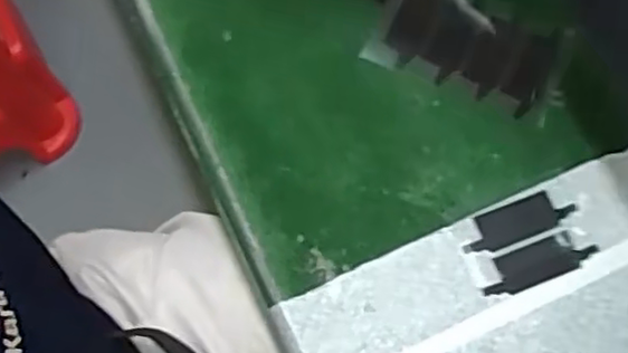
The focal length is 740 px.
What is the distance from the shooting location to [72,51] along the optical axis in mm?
1201

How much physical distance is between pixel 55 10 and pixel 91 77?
11.6 centimetres

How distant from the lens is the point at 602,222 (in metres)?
0.326

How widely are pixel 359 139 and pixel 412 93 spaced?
0.036 meters

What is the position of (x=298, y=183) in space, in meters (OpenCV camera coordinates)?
(-0.007, 0.003, 0.342)

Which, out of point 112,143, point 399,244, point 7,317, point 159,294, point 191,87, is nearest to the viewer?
point 7,317

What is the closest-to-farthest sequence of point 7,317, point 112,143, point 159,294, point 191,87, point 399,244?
point 7,317 < point 399,244 < point 191,87 < point 159,294 < point 112,143

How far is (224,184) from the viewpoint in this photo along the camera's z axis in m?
0.344

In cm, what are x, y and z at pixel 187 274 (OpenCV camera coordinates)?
(-8.3, 6.4, 49.1)

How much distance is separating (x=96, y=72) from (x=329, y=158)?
3.074ft

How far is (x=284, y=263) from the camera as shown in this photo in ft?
1.085

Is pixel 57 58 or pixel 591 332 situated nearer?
pixel 591 332

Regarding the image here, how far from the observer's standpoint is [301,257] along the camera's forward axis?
1.084 feet

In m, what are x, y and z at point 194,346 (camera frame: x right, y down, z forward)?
(-0.073, 0.105, 0.458)

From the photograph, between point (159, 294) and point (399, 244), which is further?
point (159, 294)

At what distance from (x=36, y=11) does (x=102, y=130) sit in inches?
8.22

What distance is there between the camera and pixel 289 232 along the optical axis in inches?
13.19

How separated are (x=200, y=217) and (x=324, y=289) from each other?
0.236 m

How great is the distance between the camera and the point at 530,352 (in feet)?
1.011

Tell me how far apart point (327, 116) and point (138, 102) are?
0.903 metres

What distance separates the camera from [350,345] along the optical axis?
314 millimetres

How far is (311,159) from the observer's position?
34.6 centimetres

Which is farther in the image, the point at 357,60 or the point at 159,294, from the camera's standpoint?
the point at 159,294
